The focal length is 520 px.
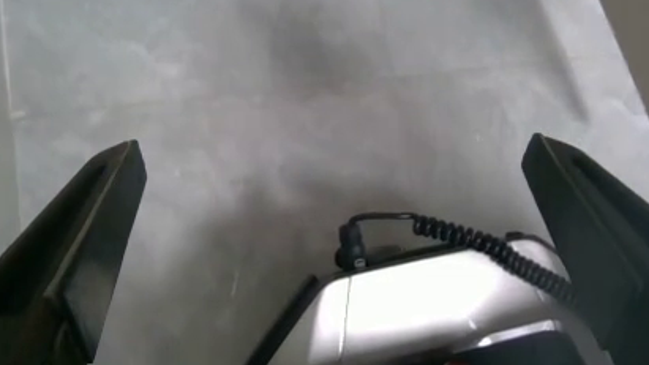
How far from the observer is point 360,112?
0.749 metres

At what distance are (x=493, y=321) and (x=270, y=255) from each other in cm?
30.4

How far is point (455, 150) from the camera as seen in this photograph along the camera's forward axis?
0.773m

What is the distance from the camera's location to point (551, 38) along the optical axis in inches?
32.68

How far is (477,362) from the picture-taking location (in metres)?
0.510

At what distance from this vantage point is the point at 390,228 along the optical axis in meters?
0.738

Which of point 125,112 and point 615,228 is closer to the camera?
point 615,228

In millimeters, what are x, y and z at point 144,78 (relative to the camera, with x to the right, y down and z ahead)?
(-245, -142, 681)

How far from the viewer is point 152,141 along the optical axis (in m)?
0.675

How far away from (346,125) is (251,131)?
0.449 ft

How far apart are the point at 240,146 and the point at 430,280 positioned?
1.091 ft

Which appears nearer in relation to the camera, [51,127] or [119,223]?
[119,223]

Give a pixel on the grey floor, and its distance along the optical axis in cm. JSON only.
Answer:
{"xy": [267, 46], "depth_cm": 72.9}

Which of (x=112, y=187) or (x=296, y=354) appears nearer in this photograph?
(x=112, y=187)

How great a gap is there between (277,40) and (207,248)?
1.016 ft

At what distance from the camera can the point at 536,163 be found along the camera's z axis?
13.3 cm

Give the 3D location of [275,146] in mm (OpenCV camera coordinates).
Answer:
(-70, -51, 716)

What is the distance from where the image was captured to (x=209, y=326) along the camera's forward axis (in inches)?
26.49
